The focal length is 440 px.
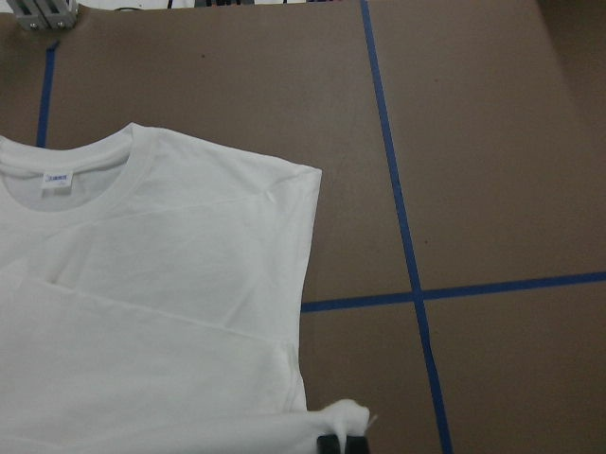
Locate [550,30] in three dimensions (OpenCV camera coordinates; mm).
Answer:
(332, -263, 588)

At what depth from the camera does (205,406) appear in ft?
1.34

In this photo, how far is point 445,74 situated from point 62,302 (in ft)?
1.68

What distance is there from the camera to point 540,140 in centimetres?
52.7

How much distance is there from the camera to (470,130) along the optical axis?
1.732ft

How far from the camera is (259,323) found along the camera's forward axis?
43.4 cm

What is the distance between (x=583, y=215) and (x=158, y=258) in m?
0.47

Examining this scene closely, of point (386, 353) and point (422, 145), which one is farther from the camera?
point (422, 145)

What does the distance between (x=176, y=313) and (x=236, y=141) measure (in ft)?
0.67

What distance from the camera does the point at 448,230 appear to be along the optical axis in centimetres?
48.2

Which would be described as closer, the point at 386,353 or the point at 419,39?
the point at 386,353

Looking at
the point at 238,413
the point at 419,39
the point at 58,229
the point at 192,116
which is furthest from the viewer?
the point at 419,39

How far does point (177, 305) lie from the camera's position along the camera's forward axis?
0.44 meters

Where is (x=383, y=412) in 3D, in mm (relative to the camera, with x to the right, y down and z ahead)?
(75, 178, 415)

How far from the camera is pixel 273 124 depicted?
0.52m

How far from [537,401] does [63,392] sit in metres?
0.45

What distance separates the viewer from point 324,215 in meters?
0.48

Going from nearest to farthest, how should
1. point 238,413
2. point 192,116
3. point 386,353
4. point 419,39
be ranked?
point 238,413 → point 386,353 → point 192,116 → point 419,39

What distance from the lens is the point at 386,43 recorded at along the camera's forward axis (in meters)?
0.57

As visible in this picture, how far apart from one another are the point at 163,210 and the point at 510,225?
38.3 centimetres

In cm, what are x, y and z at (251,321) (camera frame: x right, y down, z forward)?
(-5.2, 9.5, 43.5)

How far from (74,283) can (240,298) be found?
0.557 ft

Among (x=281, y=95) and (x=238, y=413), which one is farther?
(x=281, y=95)
